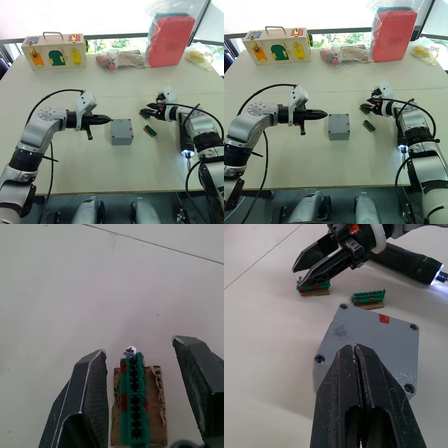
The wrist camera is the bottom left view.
depth of the surface at x=116, y=248 relative to the small green terminal strip at x=133, y=401, how much more
Measure in mm. Reply in plain English.
Answer: By about 81mm.
Between the small green terminal strip at x=133, y=401 and the surface at x=199, y=396, what's the distance, in mm? Reply in plain English.
Answer: 37mm
How much distance separates the camera from the surface at x=135, y=329, in mm? Reply in plain English.
Answer: The camera is 129mm from the surface at x=135, y=329.
Is the surface at x=123, y=406 less than 200mm away from where the picture was taken? Write 1 for yes and 0 for no.
Answer: 1
What depth would a depth sensor at the camera report for the surface at x=113, y=245, in mm? Reply in plain English.
Answer: About 182mm.
please estimate depth for the surface at x=69, y=393
Measure in mm. Reply in plain English.
Answer: Close to 68mm.
What's the range from the camera to the surface at x=204, y=421, in mm? Reply in plain English.
Answer: It's 64mm away.
Tell me how far into the scene the surface at x=199, y=396 sits, measured from the camera. Measure in mm. Reply in plain English.
Answer: I'd say 67mm.
